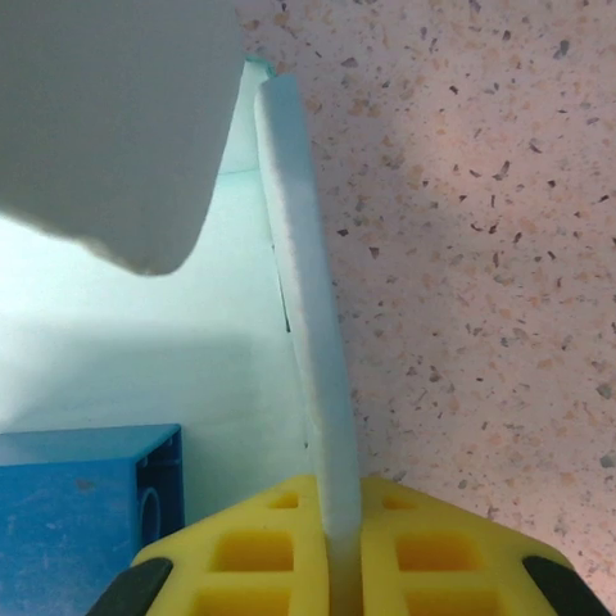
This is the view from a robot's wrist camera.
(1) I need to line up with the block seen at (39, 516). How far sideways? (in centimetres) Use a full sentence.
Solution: In the left-right direction, the block seen at (39, 516) is displaced from the claw by 5.1 cm left.
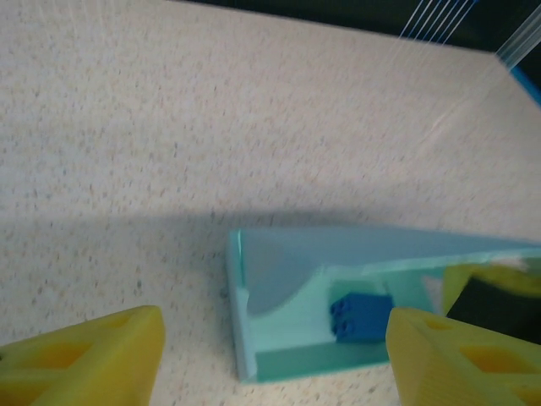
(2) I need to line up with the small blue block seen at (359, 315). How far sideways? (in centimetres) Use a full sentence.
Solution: In the left-right direction, the small blue block seen at (359, 315) is displaced from the claw by 6.7 cm right.
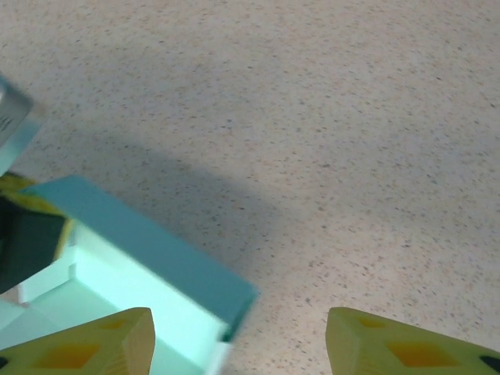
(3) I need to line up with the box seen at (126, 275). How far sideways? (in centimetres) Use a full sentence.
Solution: In the left-right direction, the box seen at (126, 275) is displaced from the claw by 8.3 cm left.
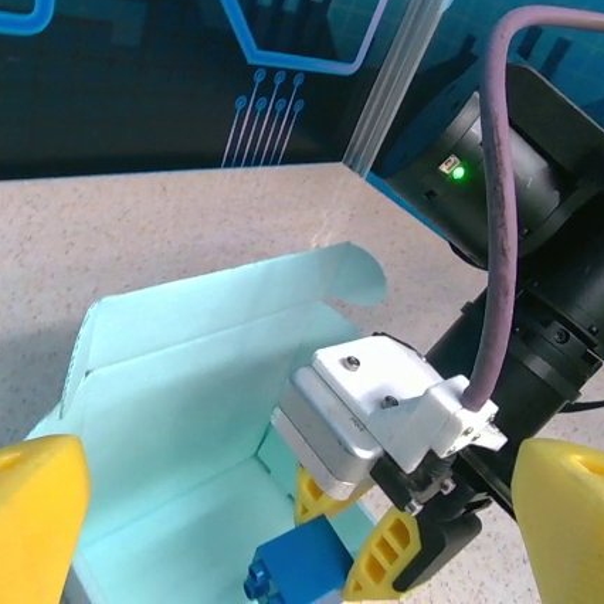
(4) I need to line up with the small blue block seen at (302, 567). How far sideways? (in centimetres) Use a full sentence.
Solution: In the left-right direction, the small blue block seen at (302, 567) is displaced from the claw by 0.2 cm right.
